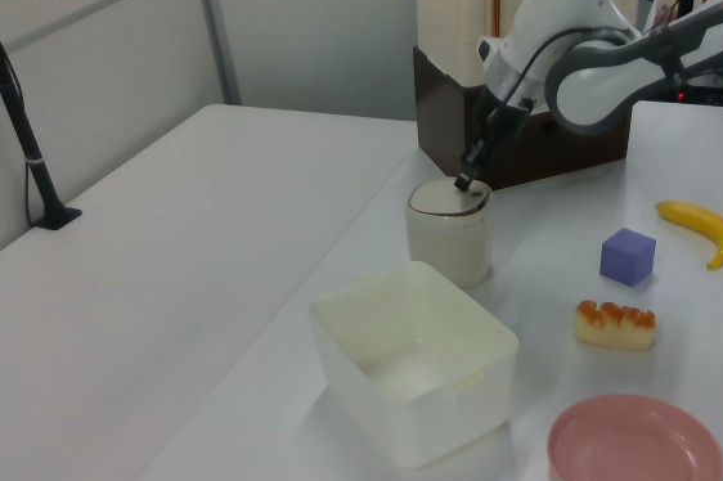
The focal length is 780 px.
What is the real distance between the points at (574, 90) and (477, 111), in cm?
21.0
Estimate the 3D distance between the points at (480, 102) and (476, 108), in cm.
1.3
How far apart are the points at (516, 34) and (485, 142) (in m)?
0.159
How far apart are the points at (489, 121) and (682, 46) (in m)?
0.297
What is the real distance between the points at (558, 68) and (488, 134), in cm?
18.8
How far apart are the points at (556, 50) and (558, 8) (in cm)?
5.5
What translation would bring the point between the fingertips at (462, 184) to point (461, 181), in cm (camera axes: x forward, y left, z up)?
-1.7, 0.3, 0.1
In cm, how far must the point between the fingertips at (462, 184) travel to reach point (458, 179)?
2.2
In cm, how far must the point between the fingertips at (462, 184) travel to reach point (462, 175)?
2.9
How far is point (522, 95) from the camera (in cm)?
103.8
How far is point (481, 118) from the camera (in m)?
1.092
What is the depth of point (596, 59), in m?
0.898
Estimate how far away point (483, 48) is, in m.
1.093
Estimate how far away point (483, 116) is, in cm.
108.9
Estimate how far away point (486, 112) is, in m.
1.081
